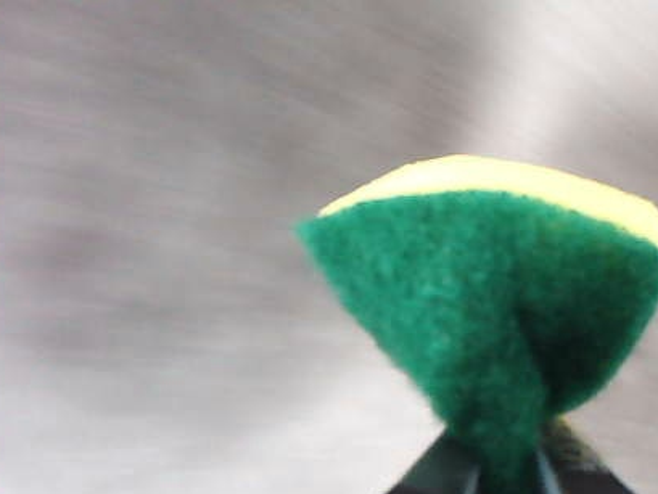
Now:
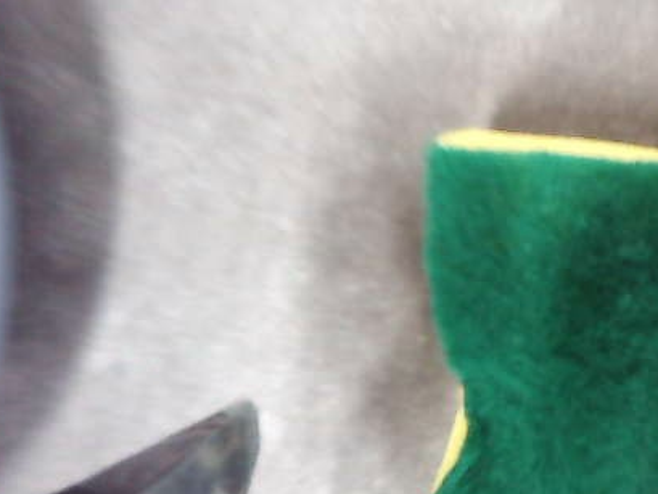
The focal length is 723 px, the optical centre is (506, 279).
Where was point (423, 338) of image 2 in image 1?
hidden
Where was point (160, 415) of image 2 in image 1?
[364, 379]
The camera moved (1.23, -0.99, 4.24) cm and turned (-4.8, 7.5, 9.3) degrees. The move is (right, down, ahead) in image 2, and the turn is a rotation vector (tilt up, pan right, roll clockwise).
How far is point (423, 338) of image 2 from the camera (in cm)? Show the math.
Same point in image 1: hidden, so can't triangulate
Depth: about 15.4 cm
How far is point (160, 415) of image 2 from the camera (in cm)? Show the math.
Same point in image 1: (364, 379)
Lens distortion: small
With the camera's turn undone = (364, 379) rotated by (4.8, -7.5, -9.3) degrees = (279, 350)
Parallax in x = 279 - 160 = 119 px
Pixels from centre = 279 - 506 = -227 px
Depth = (focal length * move right - pixels from centre * move ahead) / parallax = (723 * 1.23 - (-227) * 4.24) / 119 = (889.29 - (-962.48)) / 119 = 1851.77 / 119 = 15.6 cm
